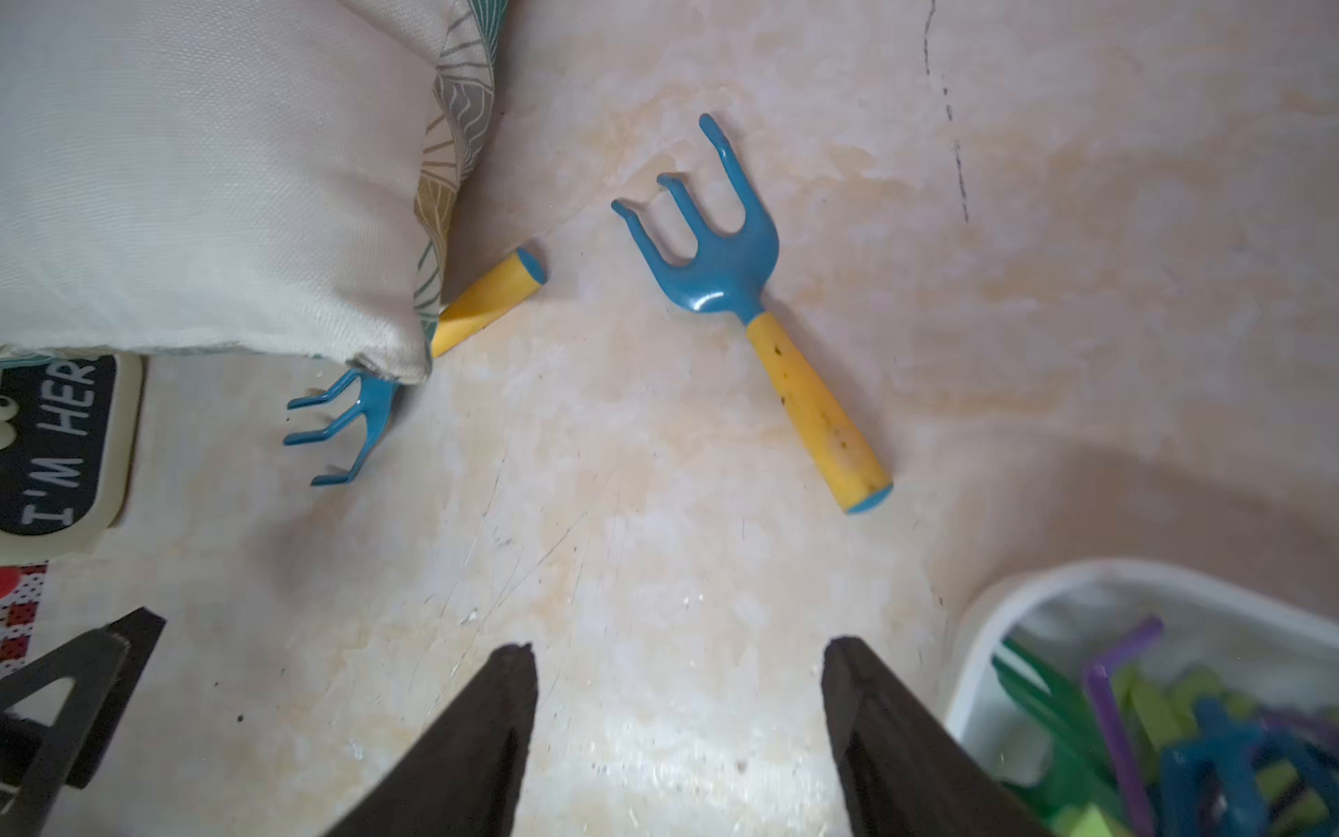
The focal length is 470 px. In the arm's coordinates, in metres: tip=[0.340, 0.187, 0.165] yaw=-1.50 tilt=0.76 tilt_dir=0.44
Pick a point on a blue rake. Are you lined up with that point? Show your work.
Blue rake: at (754, 311)
Where the gripper would land if it went straight down: (773, 593)
Gap right in the image ≈ -0.003 m
Gap up in the image ≈ 0.137 m
Image right, in the arm's axes = (cos(yaw), sin(yaw)) = (cos(-1.50), sin(-1.50)) = (0.071, -0.997)
Image up, in the arm's axes = (-sin(yaw), cos(yaw)) = (0.997, 0.071)
Move = gap right × image right + gap up × image up = -0.003 × (0.071, -0.997) + 0.137 × (0.997, 0.071) = (0.136, 0.013) m
New position = tip + move = (0.340, 0.187) + (0.136, 0.013) = (0.476, 0.200) m
Distance to move = √(0.136² + 0.013²) = 0.137 m
Lined up (within 0.02 m)? 0.137 ≥ 0.02, so no
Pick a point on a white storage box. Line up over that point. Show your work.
White storage box: at (1100, 569)
Where the gripper would land if it went straight down: (773, 593)
Gap right in the image ≈ 0.110 m
Gap up in the image ≈ 0.018 m
Image right, in the arm's axes = (cos(yaw), sin(yaw)) = (cos(-1.50), sin(-1.50)) = (0.071, -0.997)
Image up, in the arm's axes = (-sin(yaw), cos(yaw)) = (0.997, 0.071)
Move = gap right × image right + gap up × image up = 0.110 × (0.071, -0.997) + 0.018 × (0.997, 0.071) = (0.026, -0.108) m
New position = tip + move = (0.340, 0.187) + (0.026, -0.108) = (0.366, 0.079) m
Distance to move = √(0.026² + (-0.108)²) = 0.111 m
Already lined up (within 0.02 m)? 0.111 ≥ 0.02, so no
